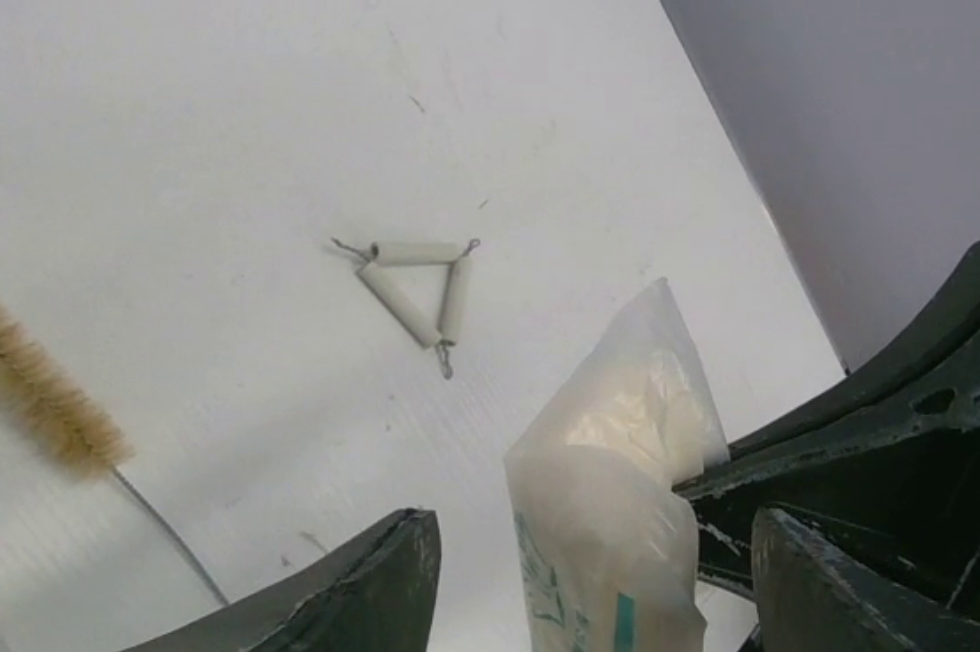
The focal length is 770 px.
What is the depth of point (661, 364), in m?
0.180
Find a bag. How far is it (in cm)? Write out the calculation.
Pixel: (624, 434)
Opposite edges: (519, 541), (695, 562)
Size in pixels = √((695 − 519)² + (562 − 541)²) = 177 px
Actual size ≈ 3.6 cm
Depth = focal length × actual size ÷ size in pixels = 770 × 3.6 ÷ 177 = 15.7 cm
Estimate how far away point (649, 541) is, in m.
0.150
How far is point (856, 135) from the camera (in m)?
0.635
